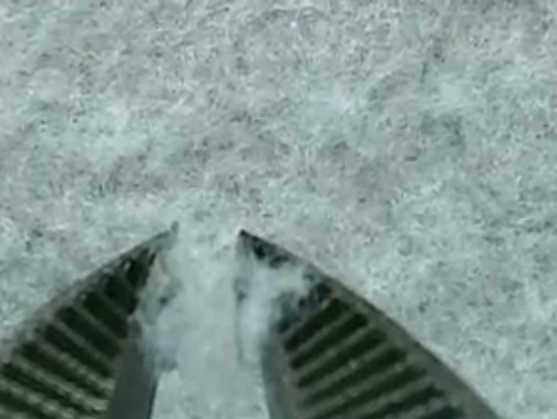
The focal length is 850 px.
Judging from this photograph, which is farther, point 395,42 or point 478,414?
point 395,42

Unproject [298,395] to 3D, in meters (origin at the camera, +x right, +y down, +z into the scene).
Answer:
(0.002, 0.022, 0.105)

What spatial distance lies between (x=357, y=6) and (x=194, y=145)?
0.162 feet

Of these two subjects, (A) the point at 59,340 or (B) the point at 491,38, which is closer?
(A) the point at 59,340

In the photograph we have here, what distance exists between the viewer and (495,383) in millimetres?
165

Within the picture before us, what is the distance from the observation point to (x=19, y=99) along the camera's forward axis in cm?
18.3

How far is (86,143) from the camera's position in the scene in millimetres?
180

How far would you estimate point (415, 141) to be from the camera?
0.591 ft

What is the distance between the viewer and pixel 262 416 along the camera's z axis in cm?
16.0

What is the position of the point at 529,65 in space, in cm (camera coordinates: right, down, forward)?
(5.4, -3.1, 18.6)

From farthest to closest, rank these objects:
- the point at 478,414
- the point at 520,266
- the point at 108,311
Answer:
the point at 520,266 → the point at 108,311 → the point at 478,414

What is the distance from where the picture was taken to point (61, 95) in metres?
0.18

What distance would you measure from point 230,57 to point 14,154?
0.05 meters

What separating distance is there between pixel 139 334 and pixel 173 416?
50mm

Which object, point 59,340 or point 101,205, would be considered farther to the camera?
point 101,205

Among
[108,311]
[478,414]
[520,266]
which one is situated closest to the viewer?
[478,414]

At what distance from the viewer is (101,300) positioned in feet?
0.39

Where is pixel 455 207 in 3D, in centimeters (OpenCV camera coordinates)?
(3.6, -0.1, 17.5)

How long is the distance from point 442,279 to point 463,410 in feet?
0.24

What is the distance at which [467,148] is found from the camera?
180mm

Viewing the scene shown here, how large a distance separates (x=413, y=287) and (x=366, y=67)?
49 mm

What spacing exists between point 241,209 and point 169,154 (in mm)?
20

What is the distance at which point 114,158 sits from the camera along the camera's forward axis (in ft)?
0.59
